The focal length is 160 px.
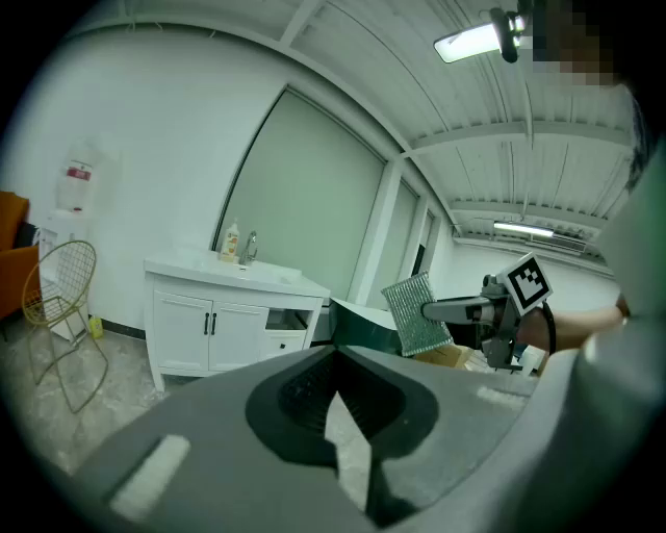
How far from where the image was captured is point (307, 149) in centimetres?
128.3

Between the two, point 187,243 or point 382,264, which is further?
point 382,264

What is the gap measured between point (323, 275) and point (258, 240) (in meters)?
0.737

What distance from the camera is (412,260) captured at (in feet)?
7.459

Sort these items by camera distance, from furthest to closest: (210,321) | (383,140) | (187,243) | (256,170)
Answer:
(383,140) → (256,170) → (187,243) → (210,321)

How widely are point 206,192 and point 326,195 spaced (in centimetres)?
105.3

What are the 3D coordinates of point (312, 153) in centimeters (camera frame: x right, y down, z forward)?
(-20.6, -110.0, 132.2)

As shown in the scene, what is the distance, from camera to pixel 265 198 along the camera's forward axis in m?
1.192

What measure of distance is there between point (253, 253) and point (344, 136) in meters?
1.575

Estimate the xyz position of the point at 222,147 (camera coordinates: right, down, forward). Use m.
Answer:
(-0.787, -0.845, 0.806)

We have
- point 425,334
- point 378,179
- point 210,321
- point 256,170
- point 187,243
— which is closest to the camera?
point 425,334

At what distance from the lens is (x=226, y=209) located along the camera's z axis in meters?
1.040

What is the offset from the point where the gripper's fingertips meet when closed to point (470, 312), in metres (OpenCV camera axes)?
(0.188, 0.013, 0.068)

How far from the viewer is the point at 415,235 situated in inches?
89.48

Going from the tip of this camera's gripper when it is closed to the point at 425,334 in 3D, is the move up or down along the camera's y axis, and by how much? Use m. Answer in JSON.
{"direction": "down", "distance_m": 0.058}

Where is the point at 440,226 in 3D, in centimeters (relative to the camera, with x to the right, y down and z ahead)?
(203.4, -77.3, 261.2)

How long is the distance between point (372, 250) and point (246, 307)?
144.1 centimetres

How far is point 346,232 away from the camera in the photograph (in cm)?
173.3

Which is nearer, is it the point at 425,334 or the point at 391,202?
the point at 425,334

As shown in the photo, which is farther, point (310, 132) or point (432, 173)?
point (432, 173)

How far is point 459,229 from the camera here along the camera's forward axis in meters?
2.922

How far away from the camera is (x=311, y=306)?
3.132ft

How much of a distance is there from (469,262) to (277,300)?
13.187ft

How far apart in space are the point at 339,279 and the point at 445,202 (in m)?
2.325

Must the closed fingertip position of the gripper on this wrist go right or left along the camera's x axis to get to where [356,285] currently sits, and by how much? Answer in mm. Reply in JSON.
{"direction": "right", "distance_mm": 261}

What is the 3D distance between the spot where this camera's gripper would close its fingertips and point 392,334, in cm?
125.9

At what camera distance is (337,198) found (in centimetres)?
158.1
